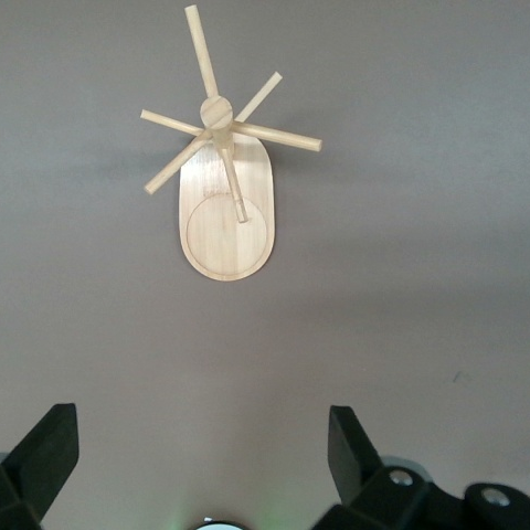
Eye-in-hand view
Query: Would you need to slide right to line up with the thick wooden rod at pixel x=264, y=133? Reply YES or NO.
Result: YES
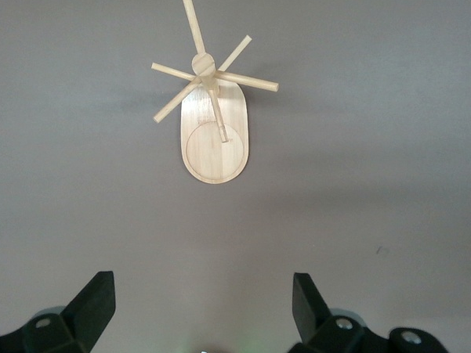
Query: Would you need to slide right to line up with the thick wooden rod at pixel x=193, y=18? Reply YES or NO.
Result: NO
